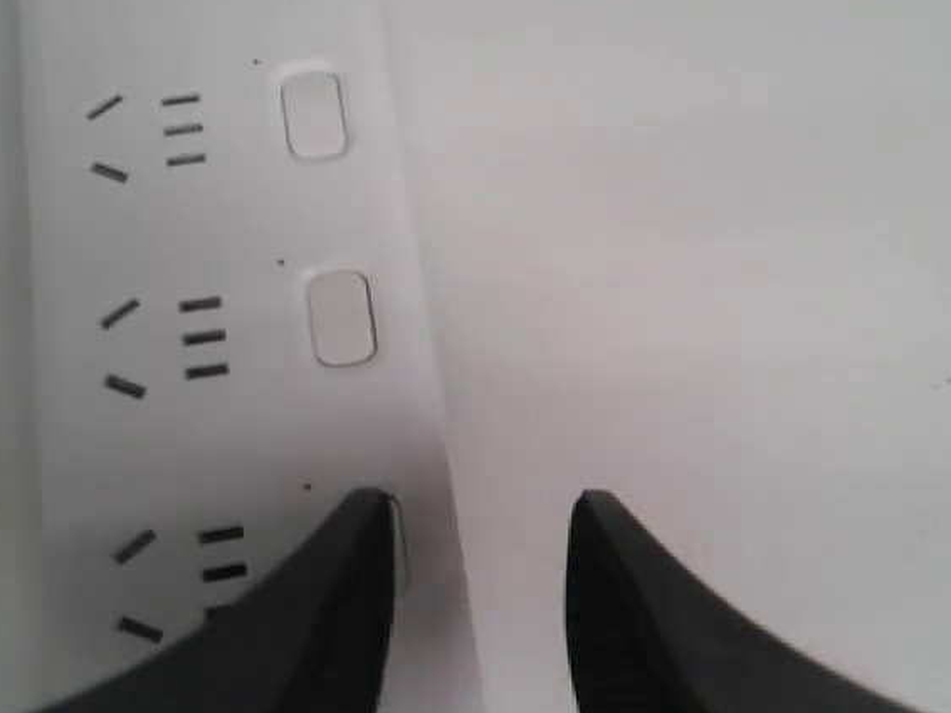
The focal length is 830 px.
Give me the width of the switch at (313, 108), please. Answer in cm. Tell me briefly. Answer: Roughly 1.1 cm.
